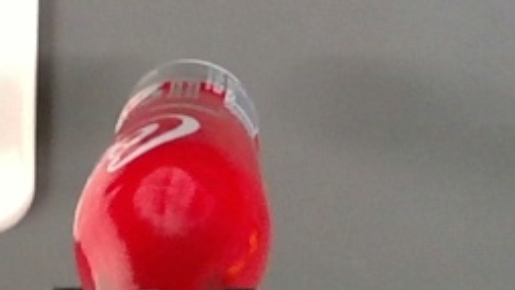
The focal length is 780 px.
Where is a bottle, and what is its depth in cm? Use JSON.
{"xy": [173, 215], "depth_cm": 18.2}
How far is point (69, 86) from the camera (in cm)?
46.4
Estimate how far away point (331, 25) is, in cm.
45.7
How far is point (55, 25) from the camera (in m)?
0.45
